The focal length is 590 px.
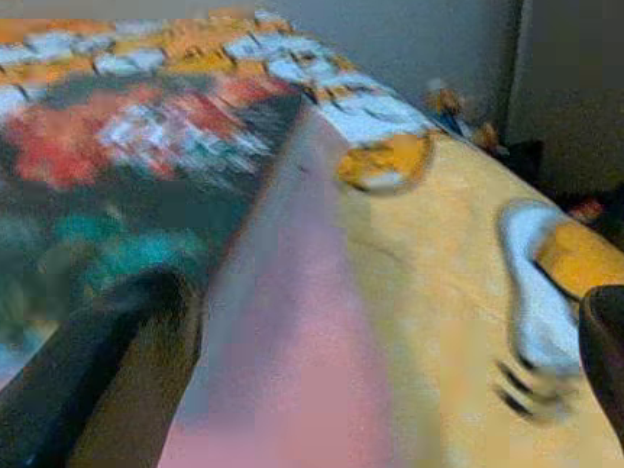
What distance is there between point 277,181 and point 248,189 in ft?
0.077

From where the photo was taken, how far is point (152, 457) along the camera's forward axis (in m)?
0.087

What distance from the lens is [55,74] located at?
84.6 cm

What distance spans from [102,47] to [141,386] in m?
0.993

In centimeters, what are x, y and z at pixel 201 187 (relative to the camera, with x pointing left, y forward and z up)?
(4.5, 24.3, 1.9)

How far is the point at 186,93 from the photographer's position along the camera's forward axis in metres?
0.311

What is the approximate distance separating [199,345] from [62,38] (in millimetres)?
1067

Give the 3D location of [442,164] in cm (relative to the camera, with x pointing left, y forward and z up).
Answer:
(-11.3, 50.0, 6.0)

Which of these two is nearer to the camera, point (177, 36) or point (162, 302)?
point (162, 302)

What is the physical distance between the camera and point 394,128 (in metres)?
0.579

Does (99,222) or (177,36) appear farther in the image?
(177,36)

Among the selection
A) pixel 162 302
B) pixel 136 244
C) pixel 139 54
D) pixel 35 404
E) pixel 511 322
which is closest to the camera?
pixel 35 404

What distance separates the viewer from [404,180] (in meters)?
0.478

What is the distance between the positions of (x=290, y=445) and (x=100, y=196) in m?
0.128

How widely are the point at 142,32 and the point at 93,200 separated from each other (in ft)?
2.945

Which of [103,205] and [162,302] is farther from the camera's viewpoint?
[103,205]

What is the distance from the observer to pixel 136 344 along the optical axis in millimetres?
75

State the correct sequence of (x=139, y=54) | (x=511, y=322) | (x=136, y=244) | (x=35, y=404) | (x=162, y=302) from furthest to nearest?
(x=139, y=54)
(x=511, y=322)
(x=136, y=244)
(x=162, y=302)
(x=35, y=404)

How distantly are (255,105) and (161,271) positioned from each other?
218 mm

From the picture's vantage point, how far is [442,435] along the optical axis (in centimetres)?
27.1

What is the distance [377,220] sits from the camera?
16.78 inches

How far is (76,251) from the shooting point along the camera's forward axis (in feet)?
0.693

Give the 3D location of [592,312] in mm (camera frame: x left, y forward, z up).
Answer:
(-47, 94, -13)
